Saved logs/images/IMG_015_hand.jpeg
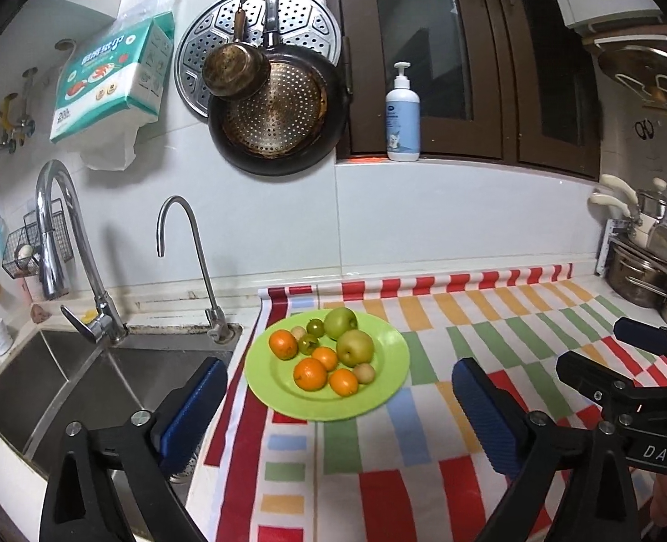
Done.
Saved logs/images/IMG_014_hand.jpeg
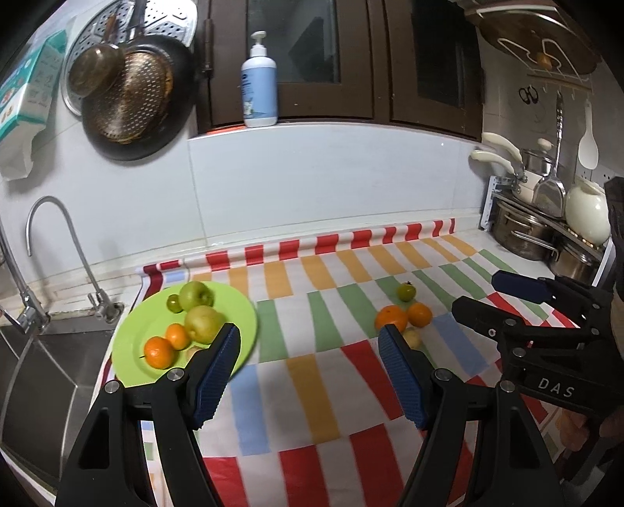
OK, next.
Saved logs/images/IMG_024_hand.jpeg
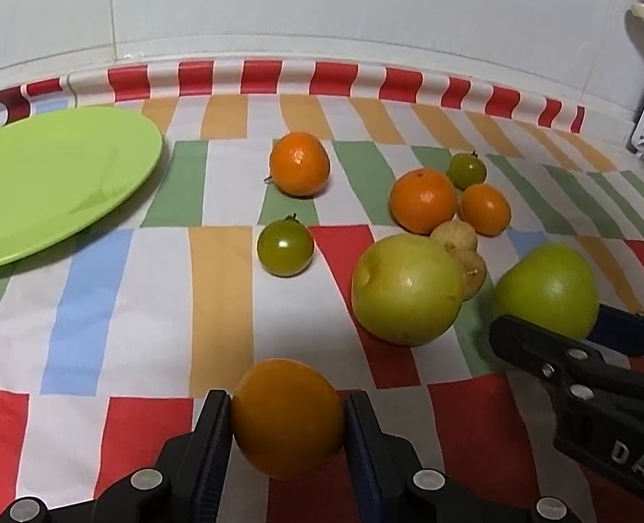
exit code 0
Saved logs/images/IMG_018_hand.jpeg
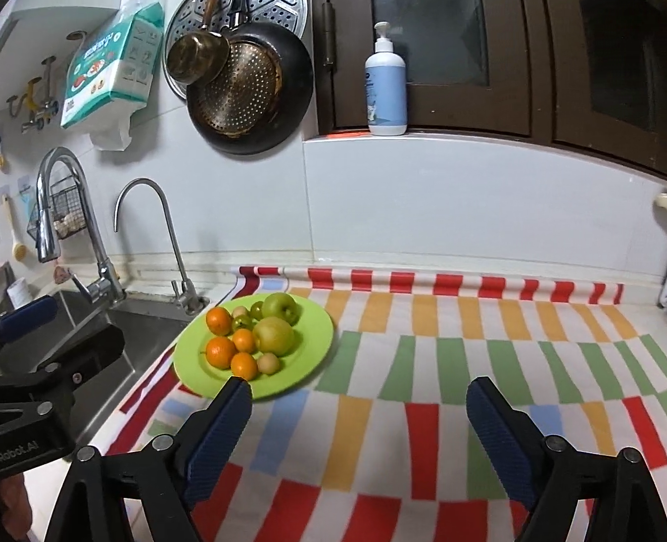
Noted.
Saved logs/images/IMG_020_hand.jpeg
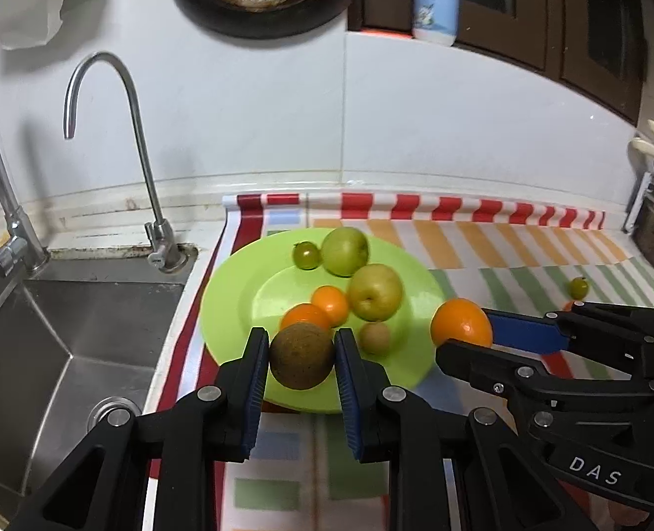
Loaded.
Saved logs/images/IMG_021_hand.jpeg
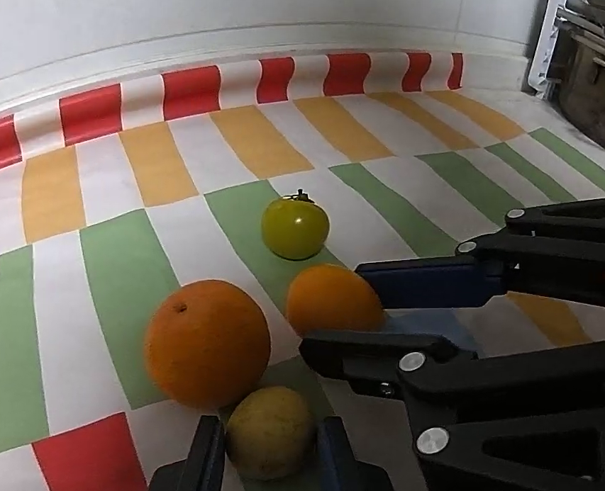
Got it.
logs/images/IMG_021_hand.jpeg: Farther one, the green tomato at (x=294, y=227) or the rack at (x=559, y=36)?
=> the rack
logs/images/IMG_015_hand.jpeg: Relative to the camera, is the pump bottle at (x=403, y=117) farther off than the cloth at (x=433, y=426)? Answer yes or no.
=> yes
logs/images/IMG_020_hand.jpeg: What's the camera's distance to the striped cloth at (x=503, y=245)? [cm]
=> 38.3 cm
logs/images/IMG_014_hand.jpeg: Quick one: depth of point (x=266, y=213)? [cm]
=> 43.0 cm
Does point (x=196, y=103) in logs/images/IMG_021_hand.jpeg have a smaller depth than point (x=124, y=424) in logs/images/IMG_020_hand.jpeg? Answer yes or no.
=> no
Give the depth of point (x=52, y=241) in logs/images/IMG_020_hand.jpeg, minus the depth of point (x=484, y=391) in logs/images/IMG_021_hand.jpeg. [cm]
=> 27.0 cm
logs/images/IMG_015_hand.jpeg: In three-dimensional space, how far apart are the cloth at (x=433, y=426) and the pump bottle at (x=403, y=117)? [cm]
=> 46.2 cm
